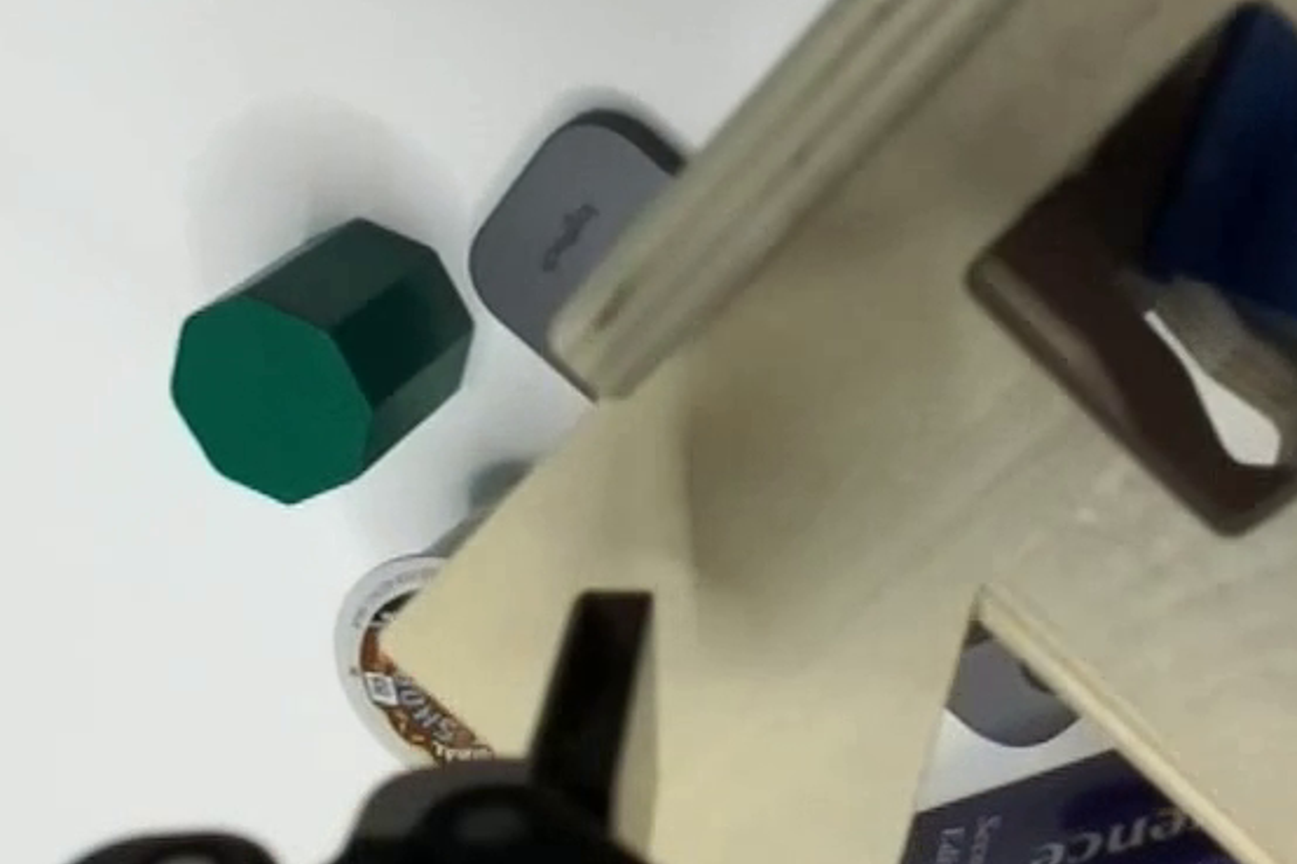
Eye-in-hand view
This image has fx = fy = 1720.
Input: need width of the green block at (326, 354)
Report lengths in m. No need to be exact. Just the number.
Output: 0.04
Input: How long is the green block at (326, 354) in reality? Report lengths in m. No need to be exact. Just the number.
Output: 0.05
Input: What's the camera depth reading for the green block at (326, 354)? Report lengths in m. No need to be exact. Just the number.
Output: 0.29
